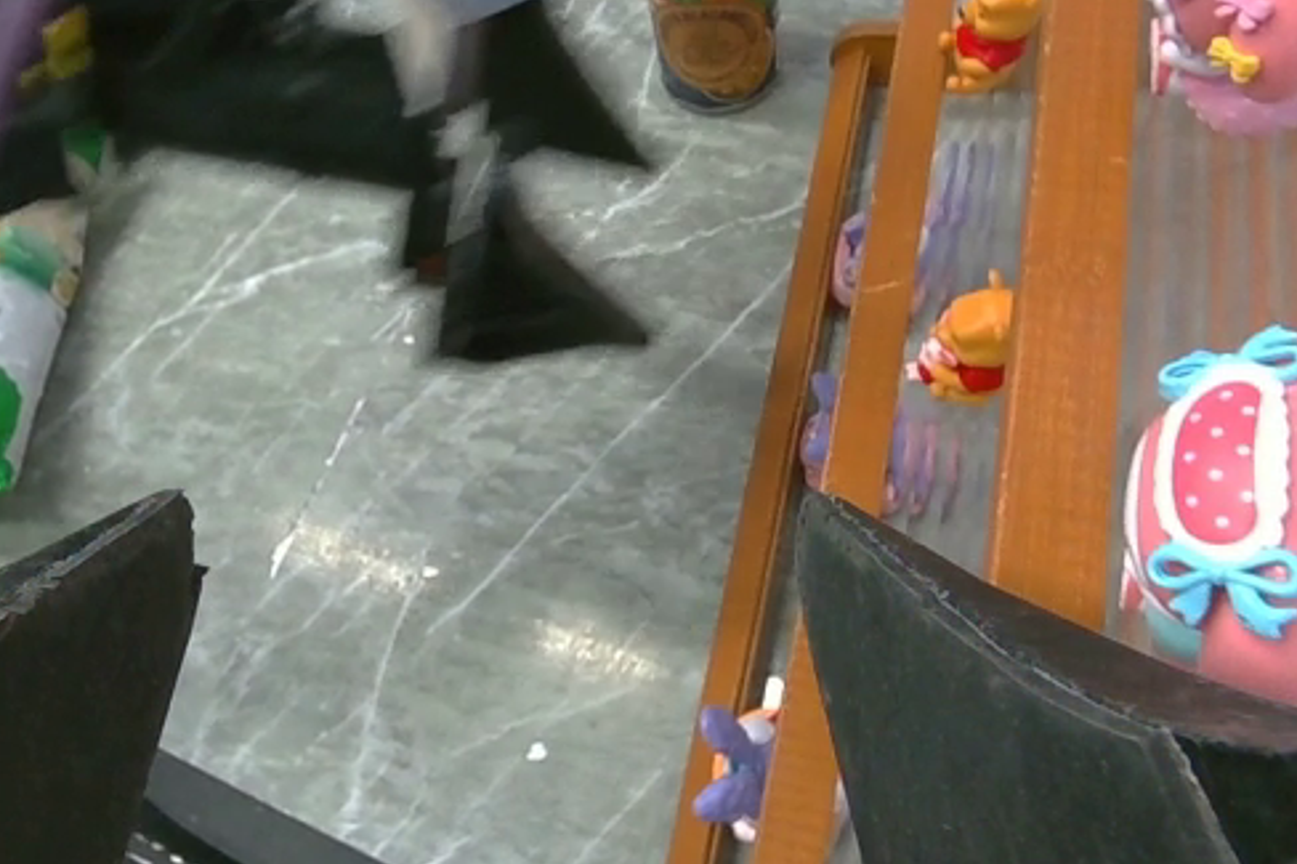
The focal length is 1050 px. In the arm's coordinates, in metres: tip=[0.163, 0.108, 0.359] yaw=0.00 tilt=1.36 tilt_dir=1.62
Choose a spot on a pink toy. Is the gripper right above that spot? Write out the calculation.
Pink toy: at (1239, 487)
Where the gripper would land: (724, 800)
Offset right in the image ≈ 0.102 m
Offset up in the image ≈ 0.002 m
Image right, in the arm's axes = (cos(yaw), sin(yaw)) = (cos(0.00), sin(0.00)) = (1.000, 0.000)
Image up, in the arm's axes = (-sin(yaw), cos(yaw)) = (0.000, 1.000)
Move = offset right * image right + offset up * image up = 0.102 * (1.000, 0.000) + 0.002 * (0.000, 1.000) = (0.102, 0.002) m
Goal = tip + move = (0.163, 0.108) + (0.102, 0.002) = (0.265, 0.110) m
Distance to move = sqrt(0.102^2 + 0.002^2) = 0.102 m
Lined up (within 0.02 m)? 0.102 >= 0.02, so no
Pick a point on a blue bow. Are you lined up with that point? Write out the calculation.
Blue bow: at (1176, 567)
Where the gripper would land: (724, 800)
Offset right in the image ≈ 0.094 m
Offset up in the image ≈ -0.006 m (as if seen from straight overhead; perspective puts the point's pixel above the landing spot)
Image right, in the arm's axes = (cos(yaw), sin(yaw)) = (cos(0.00), sin(0.00)) = (1.000, 0.000)
Image up, in the arm's axes = (-sin(yaw), cos(yaw)) = (0.000, 1.000)
Move = offset right * image right + offset up * image up = 0.094 * (1.000, 0.000) + (-0.006) * (0.000, 1.000) = (0.094, -0.006) m
Goal = tip + move = (0.163, 0.108) + (0.094, -0.006) = (0.257, 0.102) m
Distance to move = sqrt(0.094^2 + (-0.006)^2) = 0.094 m
Lined up (within 0.02 m)? 0.094 >= 0.02, so no
